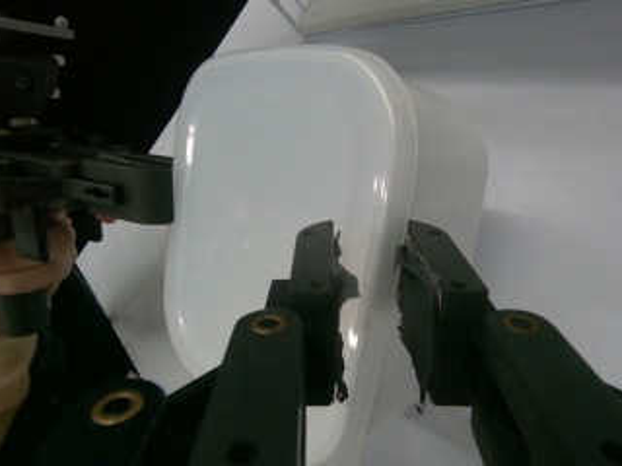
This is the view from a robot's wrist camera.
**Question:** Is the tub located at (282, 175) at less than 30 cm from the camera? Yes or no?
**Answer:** yes

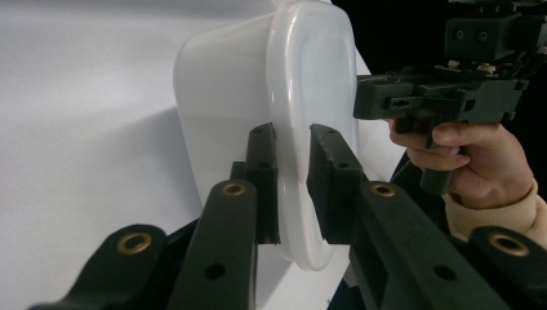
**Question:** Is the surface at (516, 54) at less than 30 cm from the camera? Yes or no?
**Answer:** yes

